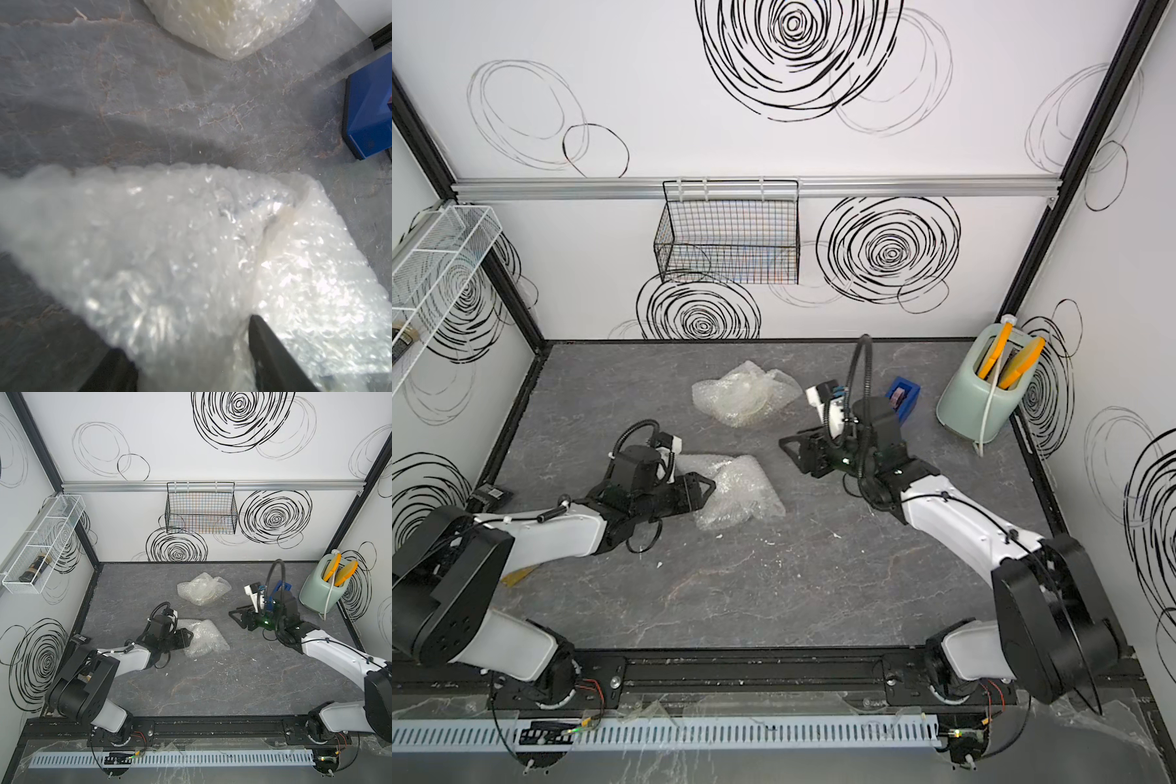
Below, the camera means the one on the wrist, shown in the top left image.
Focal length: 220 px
How far off is the blue tape dispenser at (374, 105) from whoever took this picture? -> 31.4 centimetres.
To center the gripper on the blue tape dispenser at (374, 105), go left or right? -> Right.
